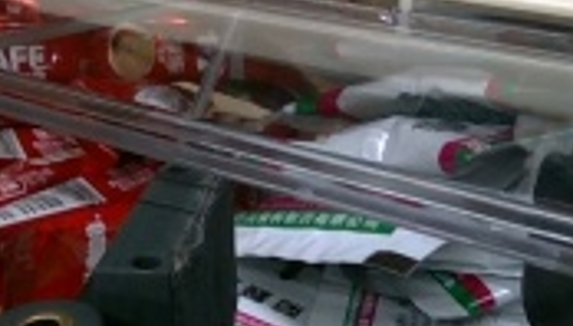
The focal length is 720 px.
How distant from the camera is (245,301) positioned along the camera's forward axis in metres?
0.17

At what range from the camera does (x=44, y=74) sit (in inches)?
8.19

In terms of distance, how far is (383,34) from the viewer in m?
0.15

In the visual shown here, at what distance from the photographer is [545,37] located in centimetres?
13.7

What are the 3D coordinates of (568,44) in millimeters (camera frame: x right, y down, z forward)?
(53, -22, 133)

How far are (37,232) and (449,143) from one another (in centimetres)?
9.0

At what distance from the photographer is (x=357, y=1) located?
0.15 meters

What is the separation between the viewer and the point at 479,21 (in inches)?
5.80

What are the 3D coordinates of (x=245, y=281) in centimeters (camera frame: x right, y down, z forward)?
(-1.0, 2.9, 17.3)

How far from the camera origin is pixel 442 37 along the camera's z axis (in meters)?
0.15

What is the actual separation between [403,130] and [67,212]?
77mm

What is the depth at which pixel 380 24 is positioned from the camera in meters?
0.15

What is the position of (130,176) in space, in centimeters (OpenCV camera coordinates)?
(-4.0, 0.3, 18.5)

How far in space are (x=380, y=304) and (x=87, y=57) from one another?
0.360ft

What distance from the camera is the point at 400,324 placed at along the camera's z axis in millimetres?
156
